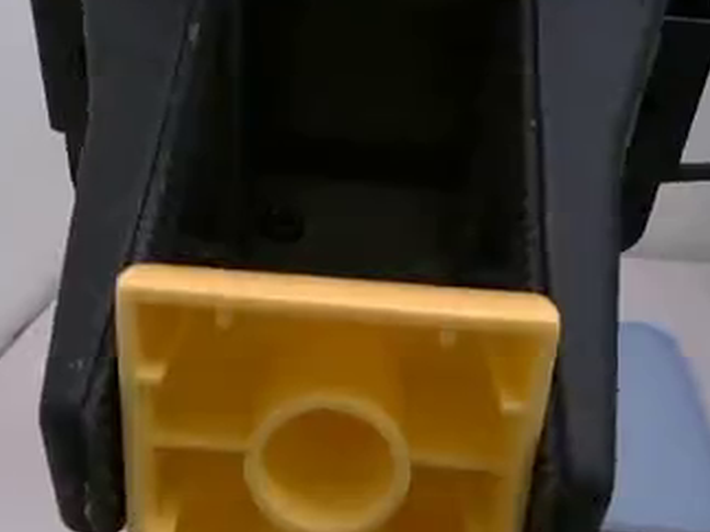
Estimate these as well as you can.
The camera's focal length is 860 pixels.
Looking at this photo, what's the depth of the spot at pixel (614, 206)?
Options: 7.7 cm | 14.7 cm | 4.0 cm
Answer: 7.7 cm
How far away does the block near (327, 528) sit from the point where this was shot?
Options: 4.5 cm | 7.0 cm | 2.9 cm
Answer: 7.0 cm
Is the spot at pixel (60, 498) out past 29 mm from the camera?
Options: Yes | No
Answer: Yes
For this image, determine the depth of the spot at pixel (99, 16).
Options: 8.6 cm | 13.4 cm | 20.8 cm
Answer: 8.6 cm
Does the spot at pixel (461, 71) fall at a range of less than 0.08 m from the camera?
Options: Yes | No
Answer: No
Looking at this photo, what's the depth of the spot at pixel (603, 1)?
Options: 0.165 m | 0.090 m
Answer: 0.090 m
